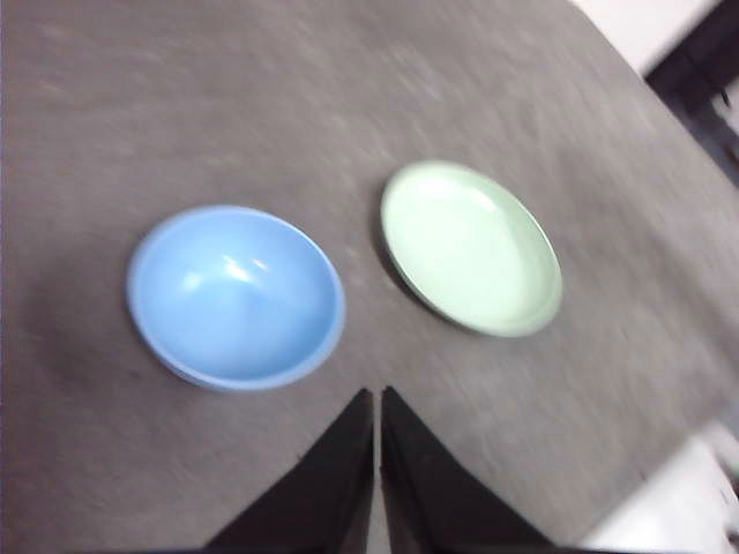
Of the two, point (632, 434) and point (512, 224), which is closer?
point (632, 434)

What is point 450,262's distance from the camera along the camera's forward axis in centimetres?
51.5

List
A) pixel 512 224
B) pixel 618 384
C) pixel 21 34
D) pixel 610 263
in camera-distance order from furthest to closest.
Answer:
1. pixel 610 263
2. pixel 512 224
3. pixel 618 384
4. pixel 21 34

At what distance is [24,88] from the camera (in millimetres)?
422

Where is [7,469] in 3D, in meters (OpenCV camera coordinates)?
(-0.205, 0.106, 0.289)

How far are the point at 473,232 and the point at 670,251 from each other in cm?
32.9

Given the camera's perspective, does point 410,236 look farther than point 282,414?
Yes

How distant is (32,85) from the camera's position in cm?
42.6

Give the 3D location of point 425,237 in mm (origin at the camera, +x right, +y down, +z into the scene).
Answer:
(47, -40, 519)

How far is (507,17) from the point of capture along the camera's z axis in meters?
0.888

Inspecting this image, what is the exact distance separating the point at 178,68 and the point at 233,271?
0.780 ft

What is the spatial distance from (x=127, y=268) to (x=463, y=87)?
0.509m

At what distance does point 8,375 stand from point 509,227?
0.460m

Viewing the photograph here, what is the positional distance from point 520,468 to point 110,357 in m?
0.319

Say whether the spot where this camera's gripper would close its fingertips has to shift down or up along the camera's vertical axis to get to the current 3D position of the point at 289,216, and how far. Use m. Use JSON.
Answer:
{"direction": "up", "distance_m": 0.084}

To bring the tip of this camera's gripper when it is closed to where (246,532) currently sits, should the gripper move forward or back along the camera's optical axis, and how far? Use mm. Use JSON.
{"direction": "back", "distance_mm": 53}

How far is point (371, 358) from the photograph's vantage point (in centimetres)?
42.4

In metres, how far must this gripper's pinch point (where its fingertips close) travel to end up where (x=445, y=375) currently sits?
0.330

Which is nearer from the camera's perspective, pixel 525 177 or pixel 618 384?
pixel 618 384

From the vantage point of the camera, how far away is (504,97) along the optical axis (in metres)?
0.740

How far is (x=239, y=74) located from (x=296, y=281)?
0.858 feet

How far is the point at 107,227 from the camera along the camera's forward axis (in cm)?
39.0

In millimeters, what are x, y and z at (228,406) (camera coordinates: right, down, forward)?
(-102, 88, 359)

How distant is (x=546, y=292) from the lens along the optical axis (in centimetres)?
52.9

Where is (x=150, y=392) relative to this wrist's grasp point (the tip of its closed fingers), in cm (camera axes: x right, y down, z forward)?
(-14.9, 4.6, 22.0)

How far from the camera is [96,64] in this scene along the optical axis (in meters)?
0.466

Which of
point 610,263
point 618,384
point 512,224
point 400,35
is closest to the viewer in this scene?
point 618,384
